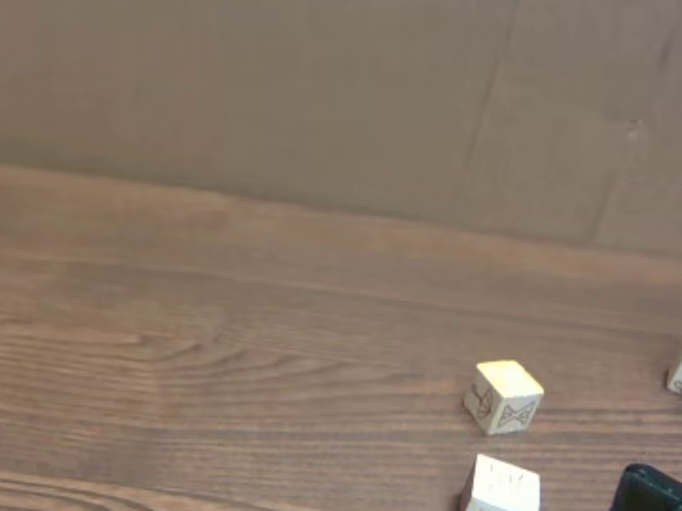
Query: What's the distance to the cardboard wall located at (243, 52) from the camera position? (Unit: inches)
Result: 22.2 inches
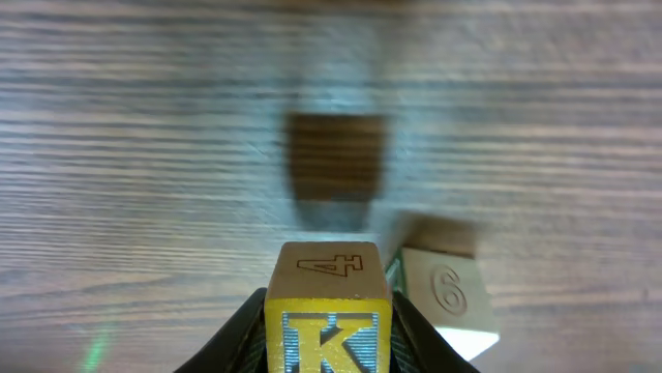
Query: What's the distance to the spot at (429, 16) from the camera position? (Unit: inches)
Result: 2.7 inches
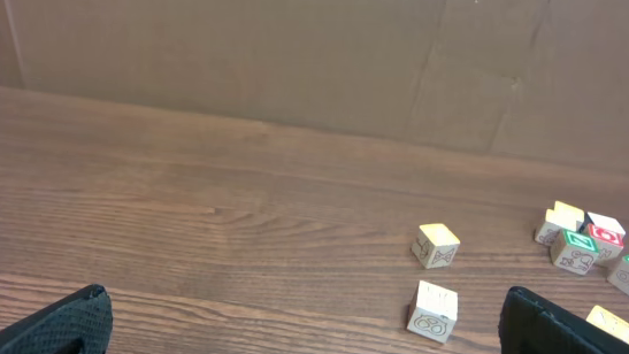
Query: What's the distance to the brown cardboard wall located at (276, 36) from the camera position? (Unit: inches)
Result: 22.0 inches
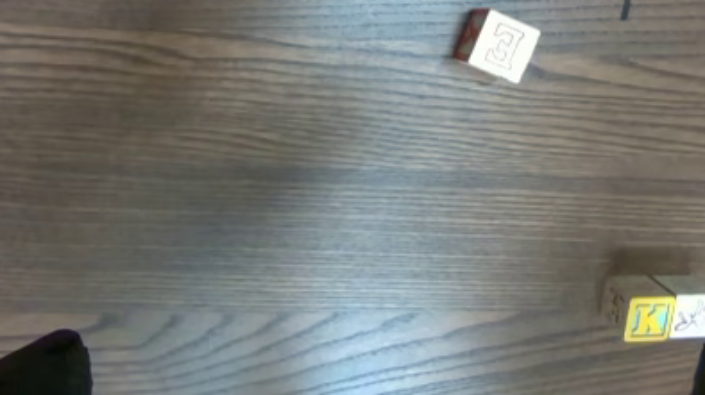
Query: What's the distance to the spot at (92, 188) from the camera position? (Unit: inches)
Result: 12.8 inches
